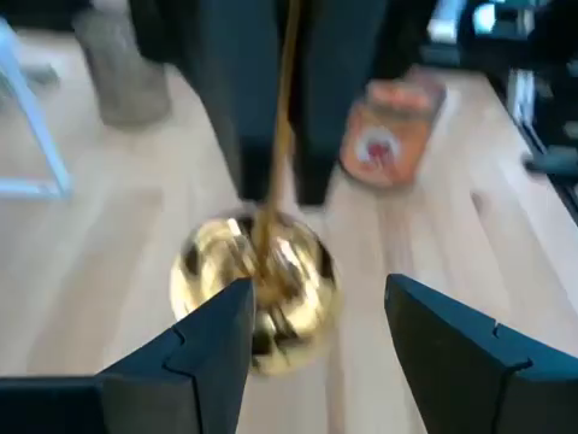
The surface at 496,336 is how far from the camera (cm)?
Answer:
From the viewpoint of this photo, the surface at 496,336 is 6.9 cm away.
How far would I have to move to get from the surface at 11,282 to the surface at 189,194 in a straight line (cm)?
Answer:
From the surface at 11,282 to the surface at 189,194 it is 14.9 cm.
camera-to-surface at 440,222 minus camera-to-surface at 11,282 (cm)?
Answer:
In this image, the surface at 440,222 is behind the surface at 11,282 by roughly 8.3 cm.
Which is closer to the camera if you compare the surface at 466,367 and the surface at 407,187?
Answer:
In the comparison between the surface at 466,367 and the surface at 407,187, the closer to the camera is the surface at 466,367.
